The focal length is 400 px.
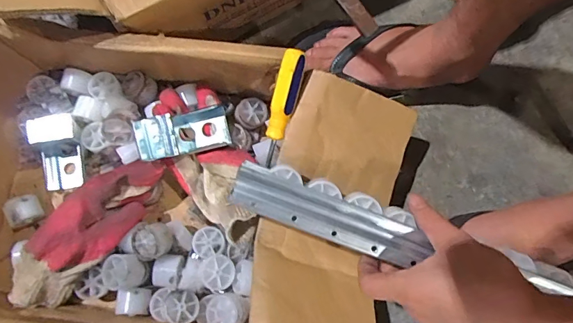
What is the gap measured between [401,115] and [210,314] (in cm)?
27.9

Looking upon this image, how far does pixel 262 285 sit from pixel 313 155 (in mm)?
130

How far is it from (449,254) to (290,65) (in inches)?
8.30

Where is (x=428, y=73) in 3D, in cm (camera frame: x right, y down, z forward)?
(15.7, -9.8, 44.8)

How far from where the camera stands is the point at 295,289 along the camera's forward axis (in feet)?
1.209

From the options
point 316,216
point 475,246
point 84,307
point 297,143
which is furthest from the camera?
point 84,307

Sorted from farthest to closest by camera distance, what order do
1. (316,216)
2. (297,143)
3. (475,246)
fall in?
(297,143) > (316,216) > (475,246)

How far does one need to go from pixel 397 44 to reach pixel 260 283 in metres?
0.299

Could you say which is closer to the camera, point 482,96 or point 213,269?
point 213,269

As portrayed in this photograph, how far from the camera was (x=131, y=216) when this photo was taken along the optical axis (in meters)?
0.427

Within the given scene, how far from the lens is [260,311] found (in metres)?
0.345

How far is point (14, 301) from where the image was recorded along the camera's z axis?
16.35 inches

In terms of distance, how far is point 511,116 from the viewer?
20.28 inches

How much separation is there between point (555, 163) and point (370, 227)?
12.26 inches

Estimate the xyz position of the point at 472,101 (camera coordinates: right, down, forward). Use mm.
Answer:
(239, -76, 518)

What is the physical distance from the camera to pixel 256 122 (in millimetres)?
474

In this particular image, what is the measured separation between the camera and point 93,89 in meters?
0.484

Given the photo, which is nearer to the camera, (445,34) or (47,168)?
(445,34)

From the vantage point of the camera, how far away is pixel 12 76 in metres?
0.459

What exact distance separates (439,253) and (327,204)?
9.5 centimetres

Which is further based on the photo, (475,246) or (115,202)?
(115,202)

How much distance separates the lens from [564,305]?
0.867 ft

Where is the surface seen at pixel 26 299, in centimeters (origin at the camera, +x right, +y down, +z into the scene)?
(-26.7, 14.2, 41.6)
